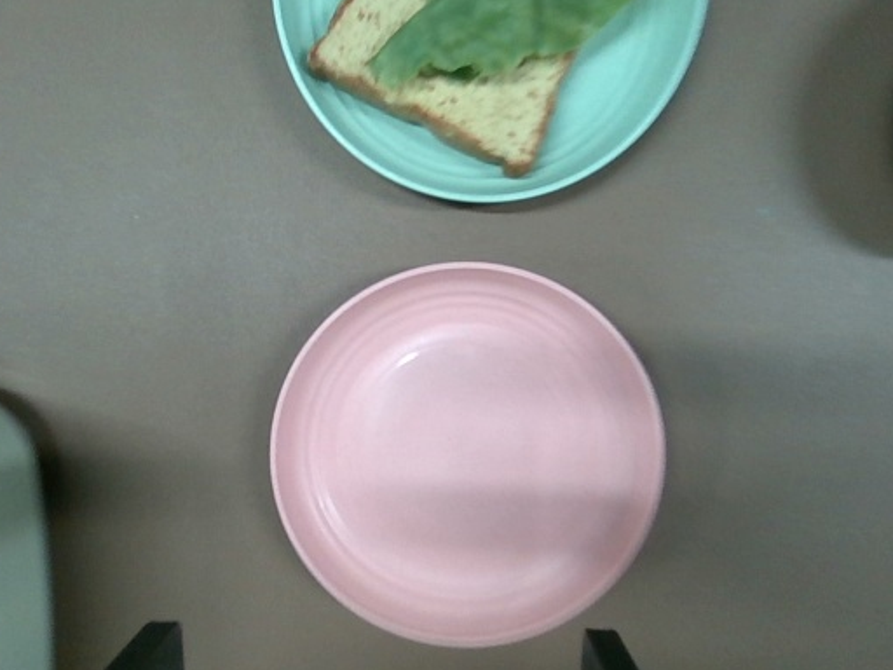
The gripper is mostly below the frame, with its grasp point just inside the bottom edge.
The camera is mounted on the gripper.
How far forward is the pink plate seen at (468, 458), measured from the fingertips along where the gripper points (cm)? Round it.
20
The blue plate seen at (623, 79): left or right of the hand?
right
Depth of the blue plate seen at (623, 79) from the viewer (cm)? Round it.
32
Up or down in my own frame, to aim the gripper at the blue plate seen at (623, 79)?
up
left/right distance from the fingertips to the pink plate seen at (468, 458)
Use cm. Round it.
right: 3
